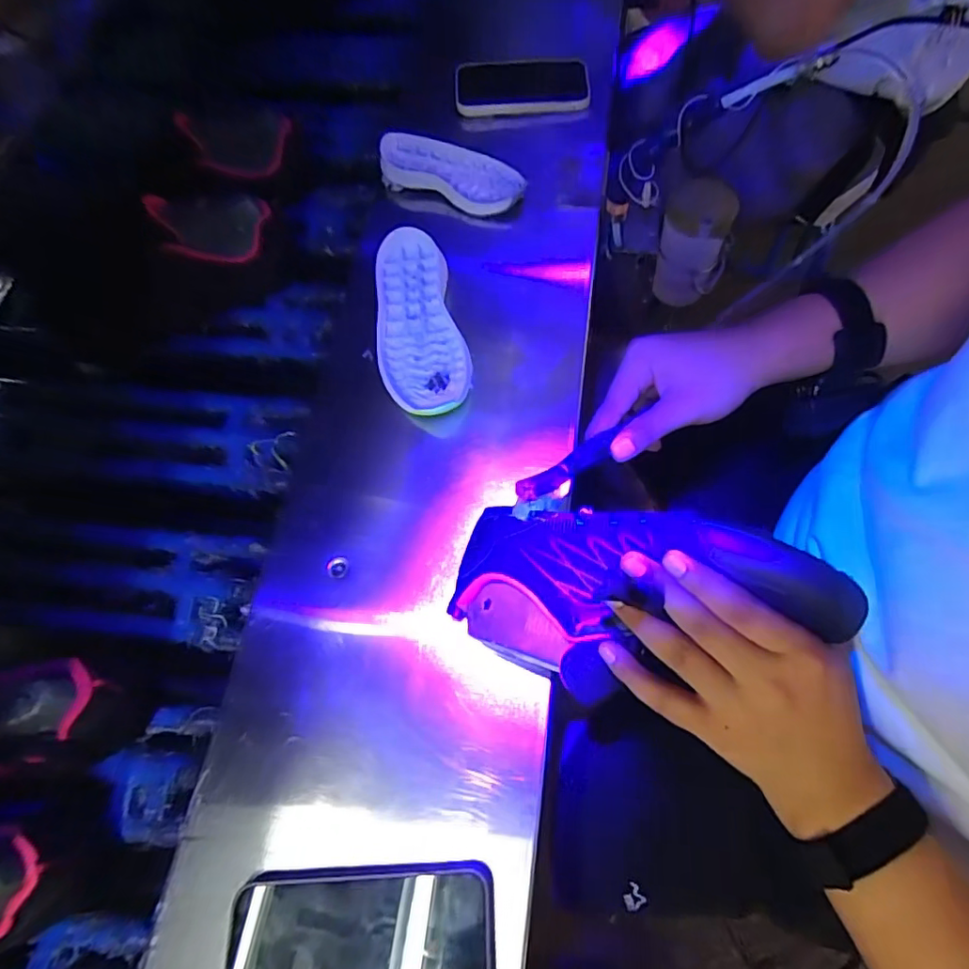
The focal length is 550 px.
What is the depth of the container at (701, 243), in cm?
64.2
